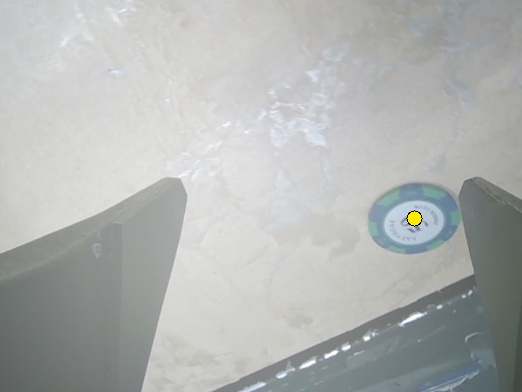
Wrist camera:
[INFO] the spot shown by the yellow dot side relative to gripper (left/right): right
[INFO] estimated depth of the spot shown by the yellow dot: 20.4 cm
